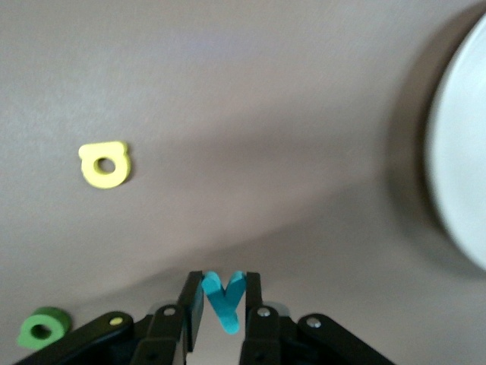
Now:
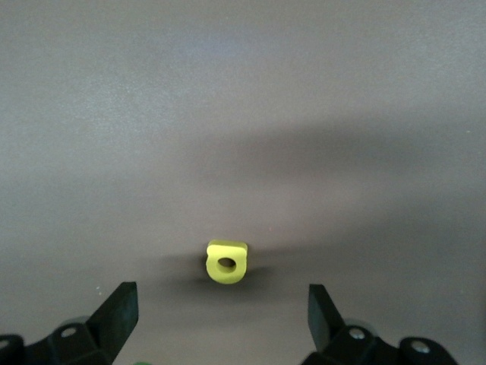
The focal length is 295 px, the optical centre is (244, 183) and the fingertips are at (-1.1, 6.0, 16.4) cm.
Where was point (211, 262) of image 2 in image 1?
[86, 165]
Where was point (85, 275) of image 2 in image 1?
out of view
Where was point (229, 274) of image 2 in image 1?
[107, 176]
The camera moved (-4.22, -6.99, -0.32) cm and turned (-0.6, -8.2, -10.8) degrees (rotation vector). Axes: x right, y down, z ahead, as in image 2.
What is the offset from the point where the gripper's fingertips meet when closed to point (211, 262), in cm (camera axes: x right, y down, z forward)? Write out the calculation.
Same point in image 1: (86, 165)
Lens distortion: small
With the camera's turn undone = (86, 165) rotated by (0.6, 8.2, 10.8) degrees = (142, 139)
Shift in y = 139 - 262 = -123 px
Pixels from centre = 139 - 183 = -44 px
Depth = (focal length · move down - pixels from centre · move ahead) / shift = (295 · (-6.99) - (-44) · (-0.32)) / (-123) = (-2062.05 - 14.08) / (-123) = -2076.13 / (-123) = 16.9 cm
Right of the camera = (x - centre x) · depth / focal length = (211 - 244) · 16.9 / 295 = -1.9 cm
Down from the camera = (y - centre y) · depth / focal length = (262 - 183) · 16.9 / 295 = 4.5 cm
From the fingertips = (right, down, depth) - fingertips = (-1.9, 4.5, 16.9) - (-1.1, 6.0, 16.4) = (-0.8, -1.5, 0.5) cm
Between the fingers? maybe
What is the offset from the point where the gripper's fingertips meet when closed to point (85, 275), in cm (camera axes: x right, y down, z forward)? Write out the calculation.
Same point in image 1: out of view, so can't triangulate
Depth ≈ 19.1 cm
Right of the camera = (x - centre x) · depth / focal length = (85 - 244) · 19.1 / 295 = -10.3 cm
Down from the camera = (y - centre y) · depth / focal length = (275 - 183) · 19.1 / 295 = 6.0 cm
From the fingertips = (right, down, depth) - fingertips = (-10.3, 6.0, 19.1) - (-1.1, 6.0, 16.4) = (-9.2, 0.0, 2.7) cm
Between the fingers? no
